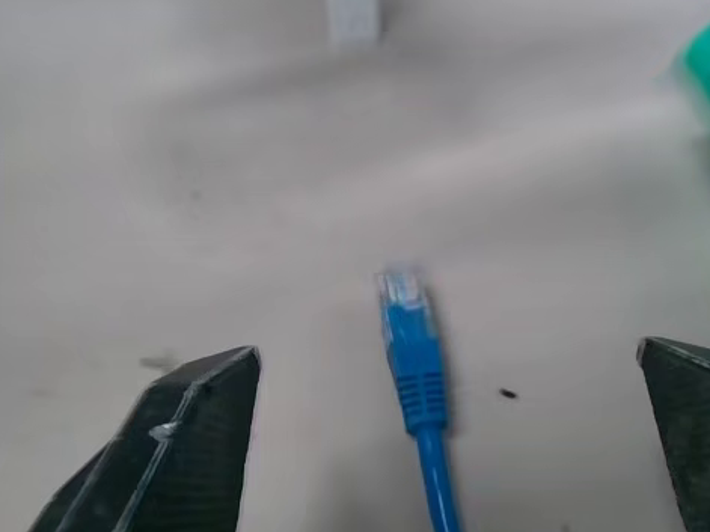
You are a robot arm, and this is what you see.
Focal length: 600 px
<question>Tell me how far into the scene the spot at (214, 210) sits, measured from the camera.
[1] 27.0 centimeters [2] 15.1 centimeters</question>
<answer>2</answer>
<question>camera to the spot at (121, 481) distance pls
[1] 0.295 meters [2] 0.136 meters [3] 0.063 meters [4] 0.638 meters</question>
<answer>3</answer>
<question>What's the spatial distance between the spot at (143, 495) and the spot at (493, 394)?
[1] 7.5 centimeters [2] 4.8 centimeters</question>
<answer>1</answer>
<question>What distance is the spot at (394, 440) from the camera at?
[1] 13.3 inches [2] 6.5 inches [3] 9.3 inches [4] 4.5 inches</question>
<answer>4</answer>
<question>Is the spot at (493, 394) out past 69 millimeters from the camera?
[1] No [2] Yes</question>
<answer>2</answer>
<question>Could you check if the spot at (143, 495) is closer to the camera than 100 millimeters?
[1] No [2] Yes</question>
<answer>2</answer>
